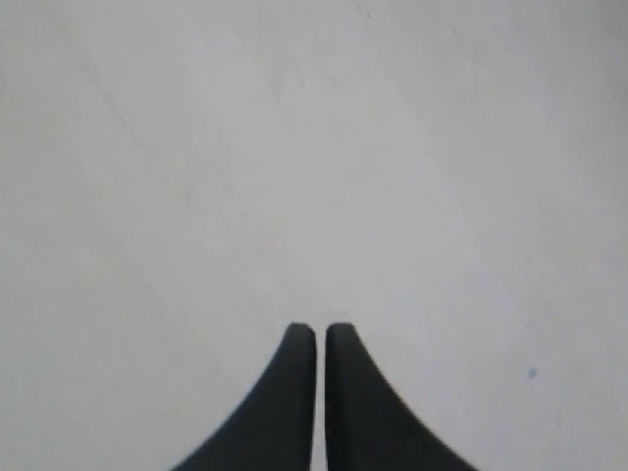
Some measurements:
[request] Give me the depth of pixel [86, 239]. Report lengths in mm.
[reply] I'd say 212 mm.
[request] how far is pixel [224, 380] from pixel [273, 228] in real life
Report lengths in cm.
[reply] It comes to 6.4 cm.
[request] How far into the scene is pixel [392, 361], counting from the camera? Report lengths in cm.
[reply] That's 24.7 cm.
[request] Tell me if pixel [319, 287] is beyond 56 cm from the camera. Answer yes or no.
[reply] No.
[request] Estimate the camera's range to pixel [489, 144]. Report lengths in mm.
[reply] Its depth is about 266 mm.
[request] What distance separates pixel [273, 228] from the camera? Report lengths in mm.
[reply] About 234 mm.
